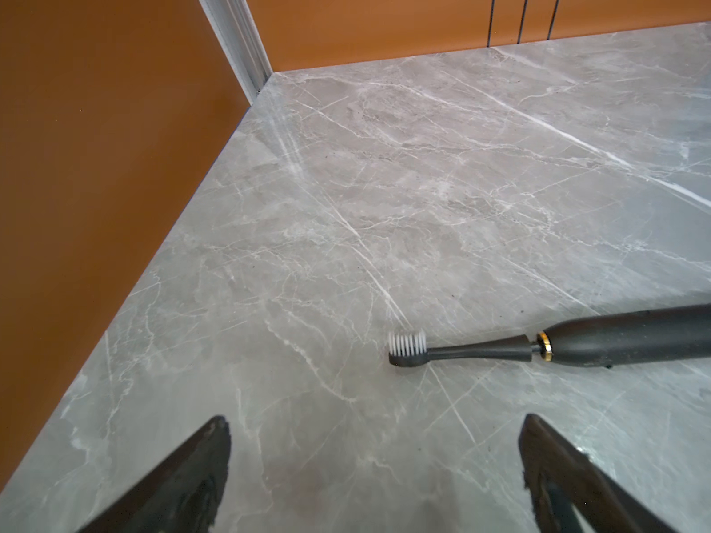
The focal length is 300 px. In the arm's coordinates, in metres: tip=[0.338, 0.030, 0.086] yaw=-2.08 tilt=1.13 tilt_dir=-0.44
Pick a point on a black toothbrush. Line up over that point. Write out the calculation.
Black toothbrush: at (652, 335)
Going straight down, the gripper lands at: (398, 458)
Gap right in the image ≈ 0.127 m
Gap up in the image ≈ 0.043 m
Image right, in the arm's axes = (cos(yaw), sin(yaw)) = (cos(-2.08), sin(-2.08)) = (-0.487, -0.873)
Image up, in the arm's axes = (-sin(yaw), cos(yaw)) = (0.873, -0.487)
Move = gap right × image right + gap up × image up = 0.127 × (-0.487, -0.873) + 0.043 × (0.873, -0.487) = (-0.024, -0.132) m
Target = tip + move = (0.338, 0.030) + (-0.024, -0.132) = (0.314, -0.102) m
Distance to move = √((-0.024)² + (-0.132)²) = 0.134 m
Lined up before moving (within 0.02 m)? 0.134 ≥ 0.02, so no
